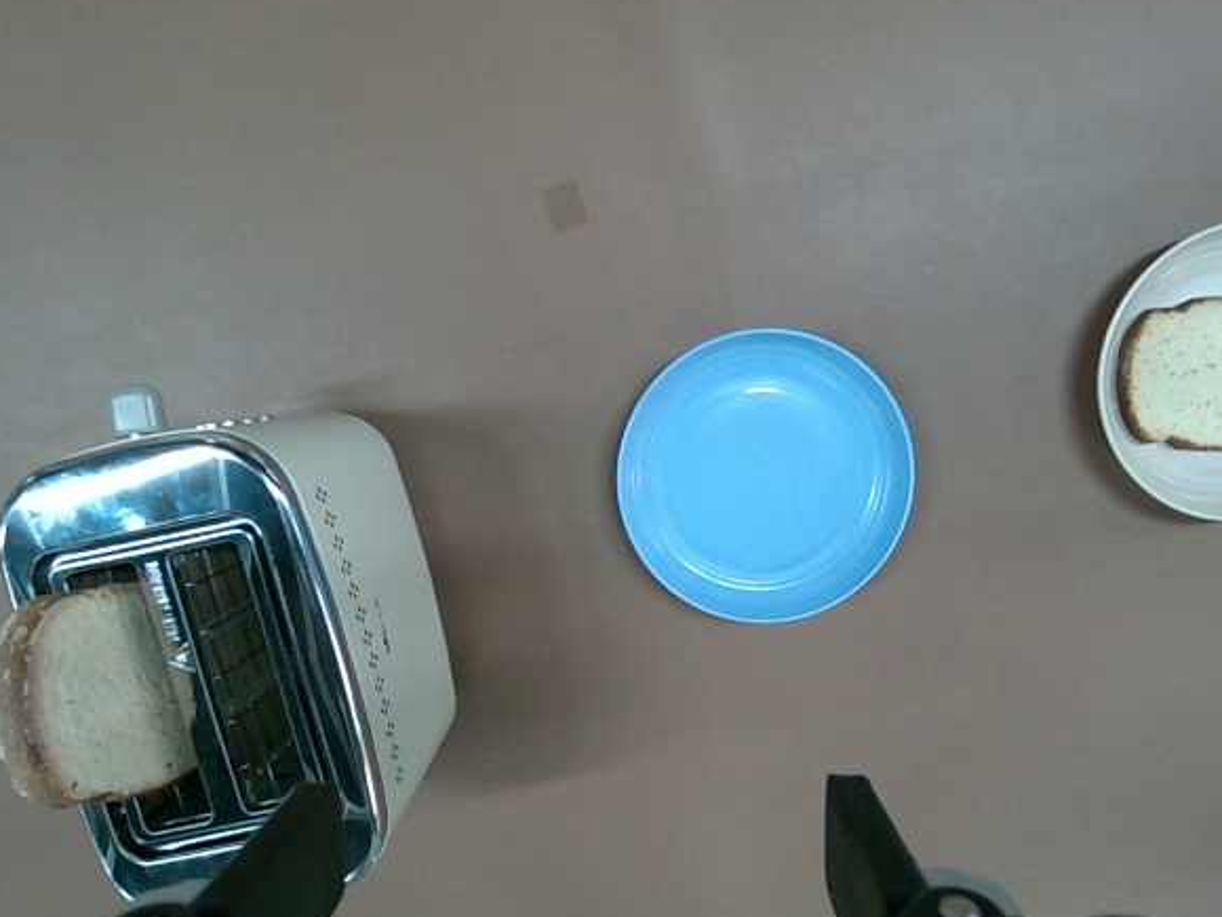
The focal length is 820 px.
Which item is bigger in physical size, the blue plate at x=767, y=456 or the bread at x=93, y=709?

The blue plate.

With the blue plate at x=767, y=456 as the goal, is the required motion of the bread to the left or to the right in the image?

Right.

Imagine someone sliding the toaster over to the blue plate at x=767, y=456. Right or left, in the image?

Right.

